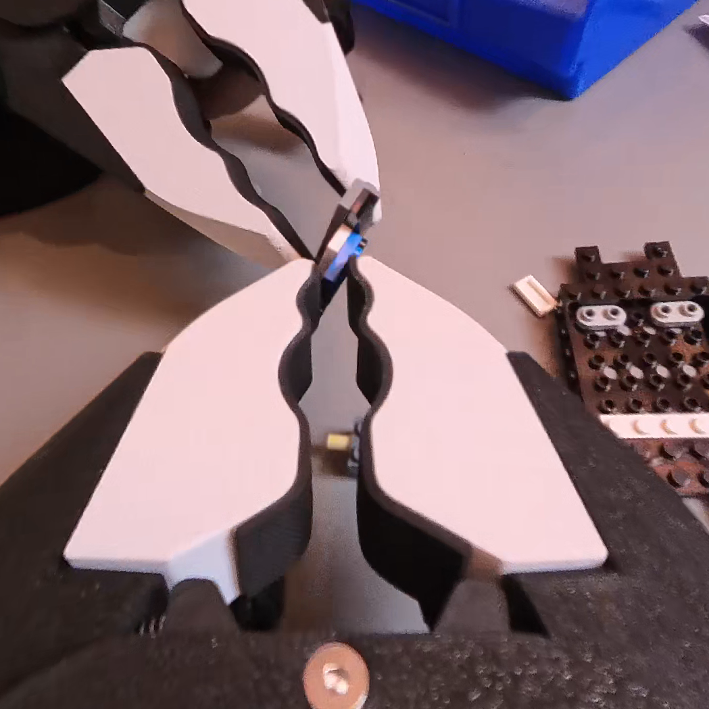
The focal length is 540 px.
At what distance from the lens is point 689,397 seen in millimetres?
176

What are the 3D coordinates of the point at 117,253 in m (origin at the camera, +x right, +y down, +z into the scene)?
(-0.110, -0.048, 0.244)

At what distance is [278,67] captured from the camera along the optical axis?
0.465 feet

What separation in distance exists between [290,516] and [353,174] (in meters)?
0.10

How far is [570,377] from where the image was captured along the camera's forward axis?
0.597ft

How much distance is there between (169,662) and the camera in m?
0.05

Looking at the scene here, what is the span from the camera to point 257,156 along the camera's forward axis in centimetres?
26.2

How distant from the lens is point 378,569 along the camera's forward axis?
0.264ft

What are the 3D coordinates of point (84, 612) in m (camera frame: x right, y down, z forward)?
(-0.029, 0.027, 0.061)

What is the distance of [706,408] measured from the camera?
17.6 cm

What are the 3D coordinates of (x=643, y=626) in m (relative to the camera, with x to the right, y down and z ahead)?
(0.030, 0.028, 0.062)

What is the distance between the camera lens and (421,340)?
99 mm

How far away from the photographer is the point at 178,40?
0.543 ft
